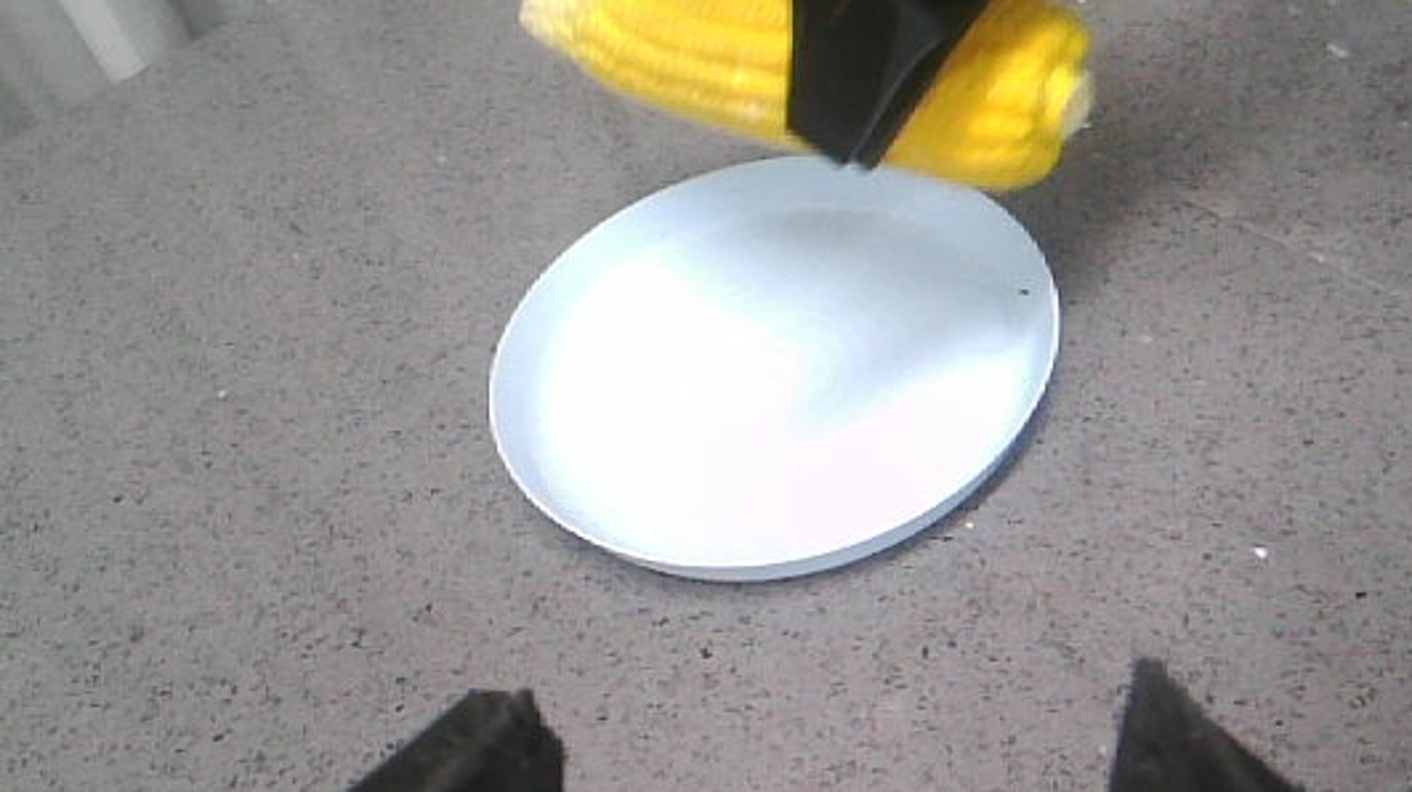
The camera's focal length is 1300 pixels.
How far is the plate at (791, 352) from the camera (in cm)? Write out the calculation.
Physical size ≈ 17.9 cm
Opposite edges: (493, 368), (1051, 368)
Apparent size = 1051 - 493 = 558 px
Depth = focal length * physical size / apparent size = 1300 * 17.9 / 558 = 41.7 cm
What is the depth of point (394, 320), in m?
0.480
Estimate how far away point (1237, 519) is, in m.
0.364
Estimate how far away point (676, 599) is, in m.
0.378
